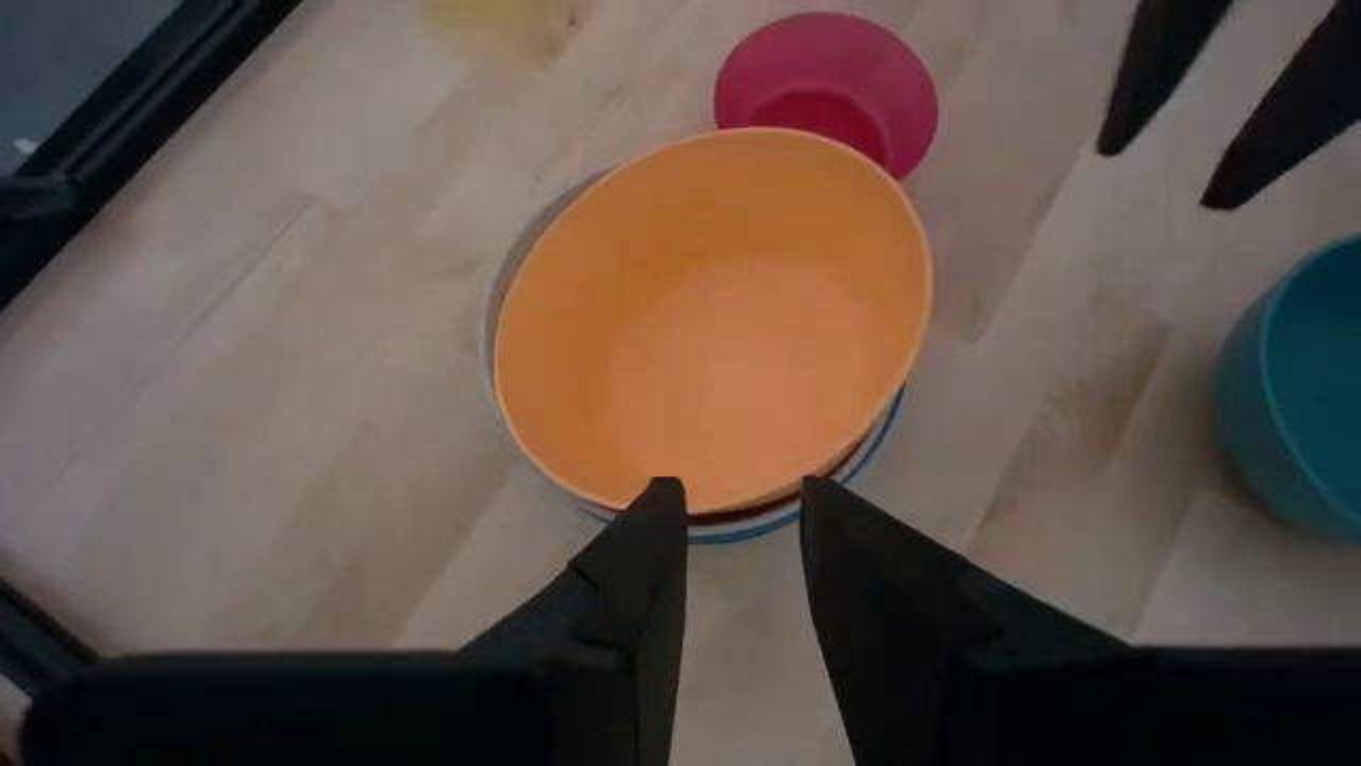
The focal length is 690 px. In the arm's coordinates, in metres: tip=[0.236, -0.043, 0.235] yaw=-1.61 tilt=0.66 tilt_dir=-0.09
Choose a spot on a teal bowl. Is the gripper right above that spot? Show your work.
Teal bowl: pixel (1287, 379)
Spot straight below the gripper: (690, 581)
Offset right in the image ≈ 0.307 m
Offset up in the image ≈ 0.098 m
Image right, in the arm's axes = (cos(yaw), sin(yaw)) = (cos(-1.61), sin(-1.61)) = (-0.039, -0.999)
Image up, in the arm's axes = (-sin(yaw), cos(yaw)) = (0.999, -0.039)
Move = offset right · image right + offset up · image up = 0.307 · (-0.039, -0.999) + 0.098 · (0.999, -0.039) = (0.086, -0.311) m
New position = tip + move = (0.236, -0.043) + (0.086, -0.311) = (0.322, -0.354) m
Length of the move = √(0.086² + (-0.311)²) = 0.323 m
Lined up (within 0.02 m)? 0.323 ≥ 0.02, so no
